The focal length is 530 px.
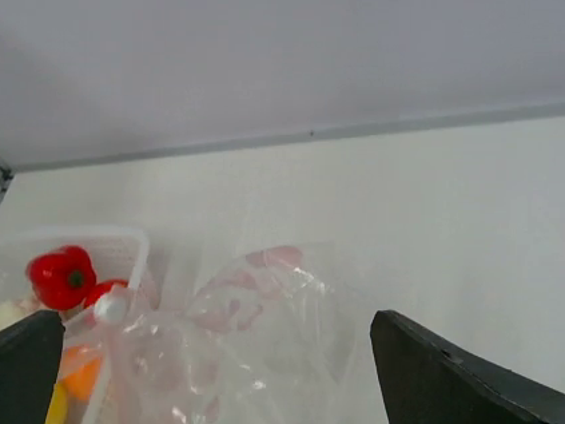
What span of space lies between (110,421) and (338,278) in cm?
29.5

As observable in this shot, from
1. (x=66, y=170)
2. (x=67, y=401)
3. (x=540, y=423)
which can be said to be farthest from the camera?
(x=66, y=170)

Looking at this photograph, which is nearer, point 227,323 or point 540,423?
point 540,423

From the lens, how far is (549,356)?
487mm

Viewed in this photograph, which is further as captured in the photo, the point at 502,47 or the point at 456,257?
the point at 502,47

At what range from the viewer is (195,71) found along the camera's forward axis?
709 millimetres

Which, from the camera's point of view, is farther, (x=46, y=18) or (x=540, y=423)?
(x=46, y=18)

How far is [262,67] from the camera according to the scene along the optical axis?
68.9 cm

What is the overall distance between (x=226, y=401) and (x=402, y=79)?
17.27 inches

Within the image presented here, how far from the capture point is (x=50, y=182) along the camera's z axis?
34.86 inches

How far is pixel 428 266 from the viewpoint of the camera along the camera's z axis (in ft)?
1.890

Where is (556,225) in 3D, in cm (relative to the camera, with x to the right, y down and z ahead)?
(27.7, 1.5, 56.1)

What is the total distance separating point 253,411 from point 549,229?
35.7 cm

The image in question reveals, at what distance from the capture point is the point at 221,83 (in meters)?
0.720

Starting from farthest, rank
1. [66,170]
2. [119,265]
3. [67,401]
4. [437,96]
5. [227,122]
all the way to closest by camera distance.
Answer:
[66,170], [227,122], [437,96], [119,265], [67,401]

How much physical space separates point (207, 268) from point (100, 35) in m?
0.335

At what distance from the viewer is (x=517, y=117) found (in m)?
0.663

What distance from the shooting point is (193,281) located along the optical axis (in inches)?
26.02

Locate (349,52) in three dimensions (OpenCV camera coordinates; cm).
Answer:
(7.8, -18.9, 65.2)

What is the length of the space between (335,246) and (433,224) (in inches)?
4.35

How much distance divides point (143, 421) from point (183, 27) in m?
0.474

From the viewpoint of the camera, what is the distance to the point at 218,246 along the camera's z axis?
2.236 feet

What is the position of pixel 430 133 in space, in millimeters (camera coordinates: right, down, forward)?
(183, -97, 684)
